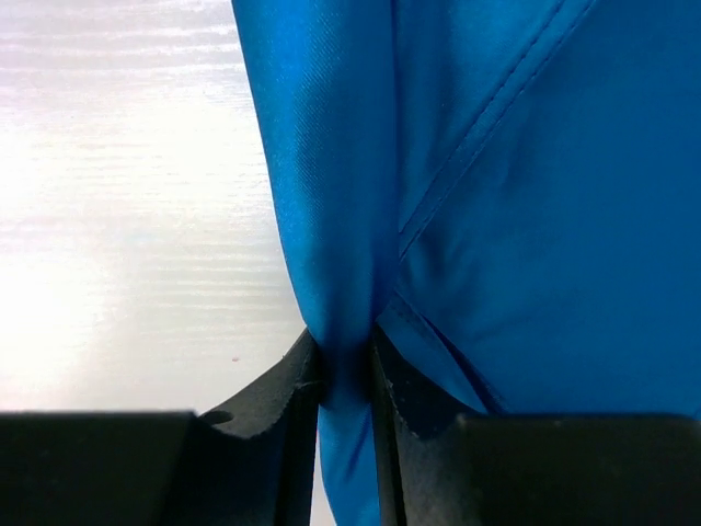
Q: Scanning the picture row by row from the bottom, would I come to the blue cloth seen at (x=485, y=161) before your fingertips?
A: No.
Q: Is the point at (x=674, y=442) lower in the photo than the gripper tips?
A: Yes.
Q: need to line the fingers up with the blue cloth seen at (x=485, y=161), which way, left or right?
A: Right.
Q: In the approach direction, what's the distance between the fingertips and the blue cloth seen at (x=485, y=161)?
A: Estimated 1.5 centimeters.
